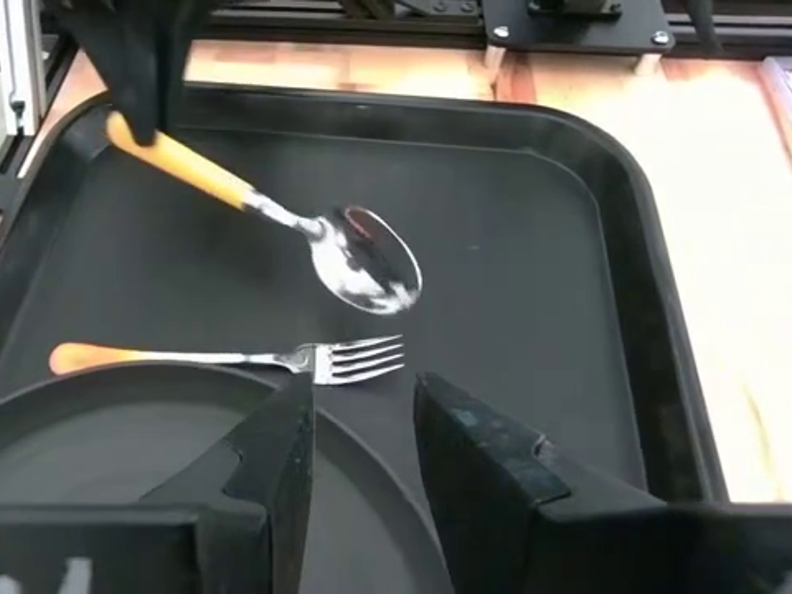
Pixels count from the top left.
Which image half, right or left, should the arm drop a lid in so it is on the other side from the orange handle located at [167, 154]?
right
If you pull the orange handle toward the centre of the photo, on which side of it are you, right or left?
right
